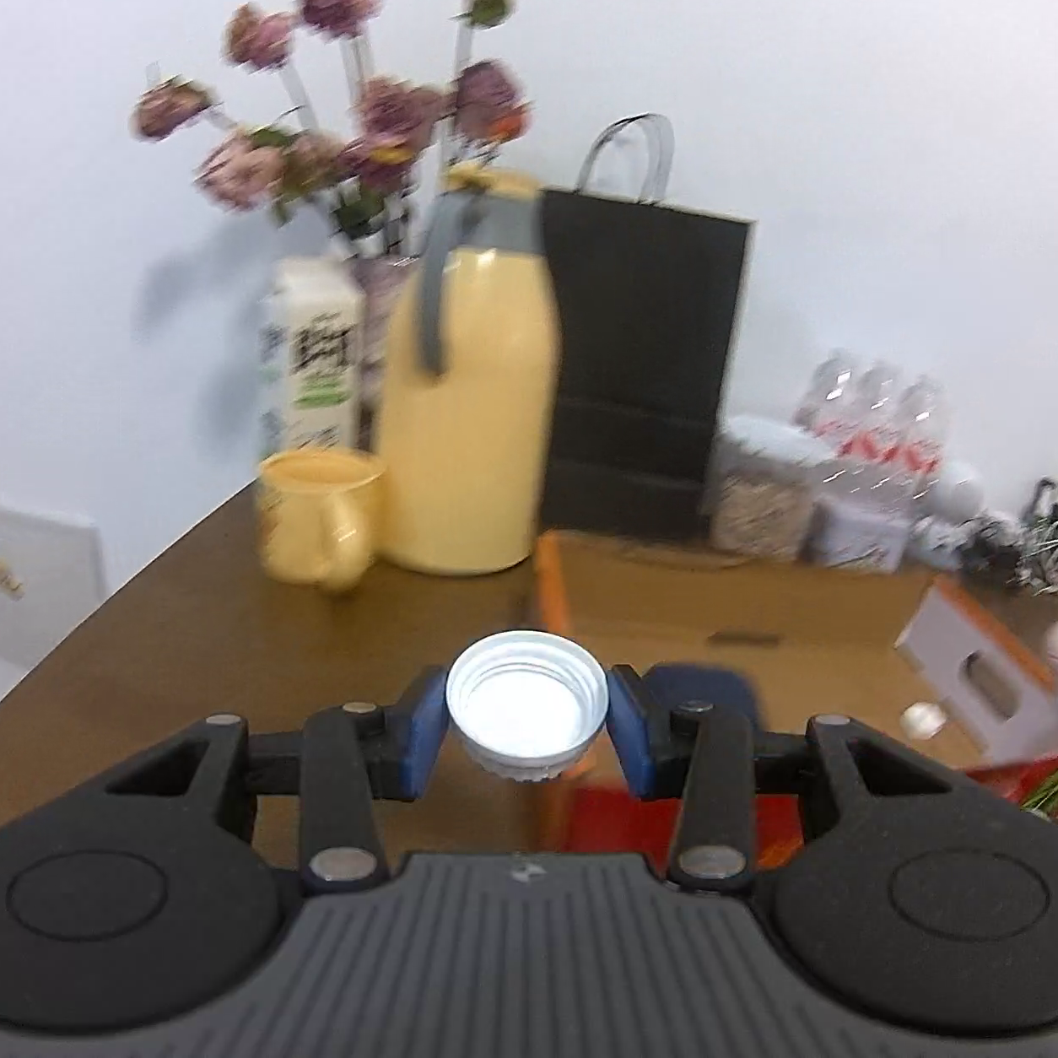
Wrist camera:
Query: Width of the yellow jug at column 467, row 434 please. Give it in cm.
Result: Something like 13.4 cm.
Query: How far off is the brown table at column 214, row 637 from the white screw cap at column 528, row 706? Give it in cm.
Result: I'd say 30.7 cm.
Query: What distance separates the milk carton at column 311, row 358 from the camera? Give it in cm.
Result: Depth: 51.3 cm.
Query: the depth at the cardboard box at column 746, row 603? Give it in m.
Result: Maybe 0.436 m.
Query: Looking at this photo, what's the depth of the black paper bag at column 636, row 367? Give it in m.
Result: I'd say 0.572 m.
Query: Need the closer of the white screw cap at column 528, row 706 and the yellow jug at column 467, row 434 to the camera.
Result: the white screw cap
